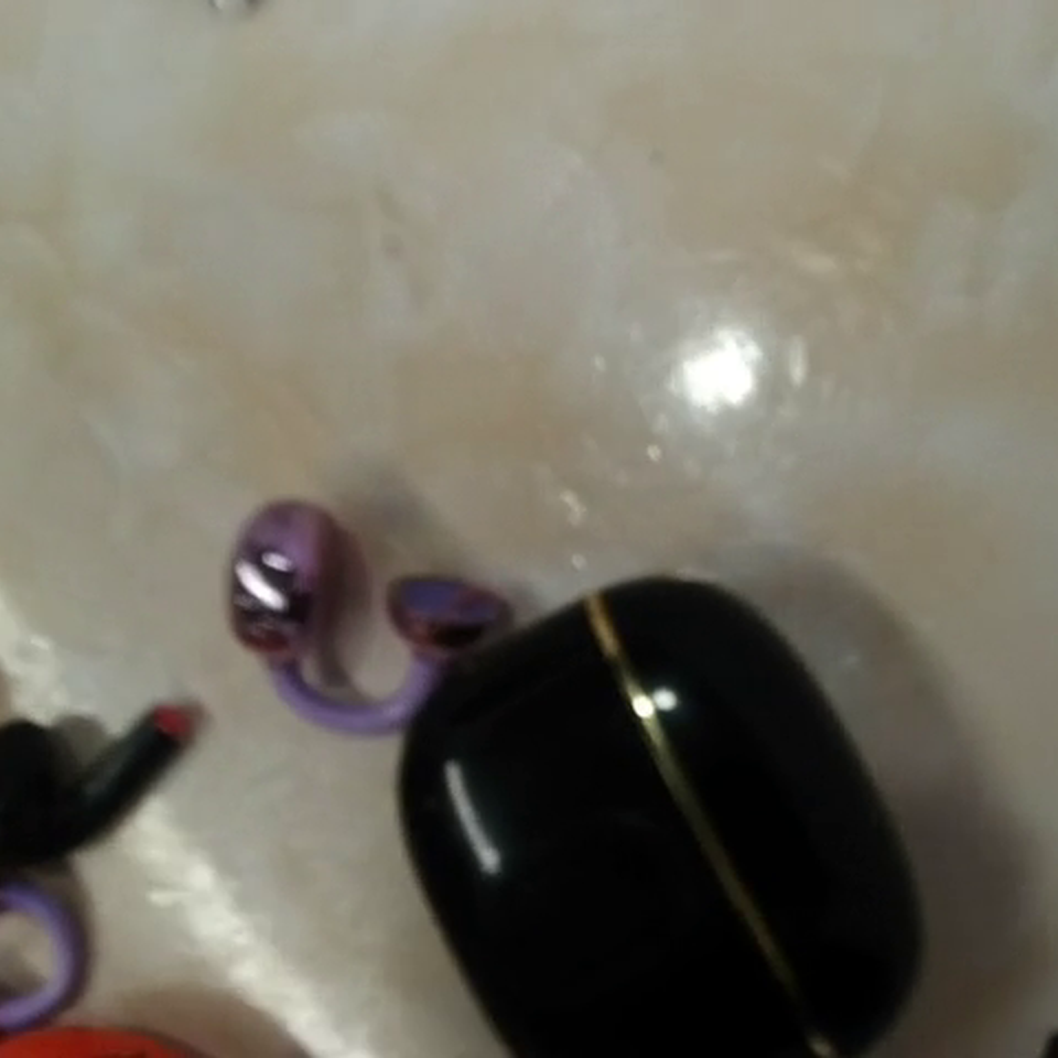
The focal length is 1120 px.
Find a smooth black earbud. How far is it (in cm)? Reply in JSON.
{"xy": [29, 814], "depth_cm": 12.7}
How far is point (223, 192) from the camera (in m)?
0.142
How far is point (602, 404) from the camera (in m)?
0.130
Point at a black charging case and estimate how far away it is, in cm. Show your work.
Position in the image: (655, 849)
Edges: (458, 955), (858, 759)
Size in the image = sqrt((858 - 458)^2 + (955 - 759)^2) = 445 px
True size ≈ 4.3 cm
Depth = focal length * true size / size in the image = 1120 * 4.3 / 445 = 10.8 cm
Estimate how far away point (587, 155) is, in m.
0.134
